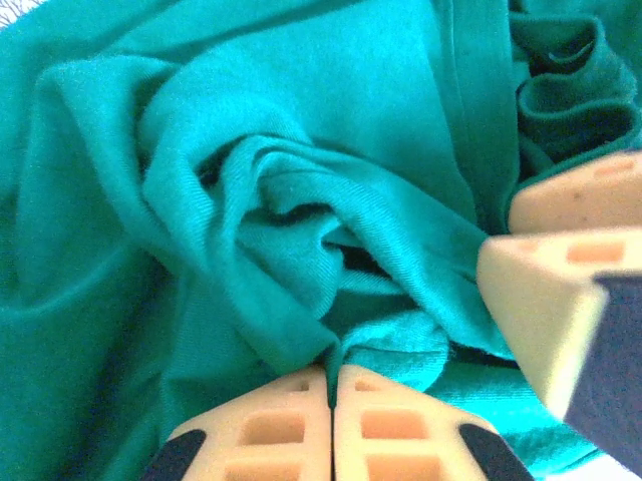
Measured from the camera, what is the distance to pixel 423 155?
0.121 meters

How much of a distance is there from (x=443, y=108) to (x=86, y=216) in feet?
0.382

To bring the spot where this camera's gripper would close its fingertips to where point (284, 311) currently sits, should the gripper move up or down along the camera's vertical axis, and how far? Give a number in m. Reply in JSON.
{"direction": "up", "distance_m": 0.019}

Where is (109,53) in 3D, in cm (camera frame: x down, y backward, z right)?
(-5.3, -10.8, -6.0)

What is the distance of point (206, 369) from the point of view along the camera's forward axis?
9.3 centimetres

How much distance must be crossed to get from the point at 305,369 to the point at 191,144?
0.182 ft

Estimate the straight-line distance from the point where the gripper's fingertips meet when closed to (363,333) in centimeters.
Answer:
1.4

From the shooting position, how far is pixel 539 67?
14.8cm

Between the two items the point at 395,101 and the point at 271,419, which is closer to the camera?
the point at 271,419

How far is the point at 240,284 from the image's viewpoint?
87 millimetres

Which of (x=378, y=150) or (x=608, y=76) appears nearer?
(x=378, y=150)

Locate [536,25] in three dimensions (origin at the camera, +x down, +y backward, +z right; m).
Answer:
(-0.081, -0.144, 0.079)

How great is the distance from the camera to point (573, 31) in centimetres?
14.2

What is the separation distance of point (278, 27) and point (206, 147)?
4.3cm

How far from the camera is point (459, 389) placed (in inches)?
4.16

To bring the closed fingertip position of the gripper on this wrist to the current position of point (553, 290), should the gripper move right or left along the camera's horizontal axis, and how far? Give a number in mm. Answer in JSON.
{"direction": "right", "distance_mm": 42}

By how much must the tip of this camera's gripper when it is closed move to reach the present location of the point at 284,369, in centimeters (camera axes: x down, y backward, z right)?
(-0.6, 0.7, -1.1)

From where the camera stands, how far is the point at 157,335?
10.3cm

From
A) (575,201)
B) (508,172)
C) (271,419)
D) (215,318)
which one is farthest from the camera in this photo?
(508,172)

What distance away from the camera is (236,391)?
92 mm

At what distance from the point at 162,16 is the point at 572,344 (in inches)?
5.12

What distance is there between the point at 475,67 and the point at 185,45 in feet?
0.319

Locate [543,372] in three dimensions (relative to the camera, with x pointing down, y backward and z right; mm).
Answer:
(27, -81, 46)

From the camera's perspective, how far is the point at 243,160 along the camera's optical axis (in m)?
0.088

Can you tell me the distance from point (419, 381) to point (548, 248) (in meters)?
0.045

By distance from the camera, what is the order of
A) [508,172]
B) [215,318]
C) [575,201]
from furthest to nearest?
[508,172]
[575,201]
[215,318]

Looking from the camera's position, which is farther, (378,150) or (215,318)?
(378,150)
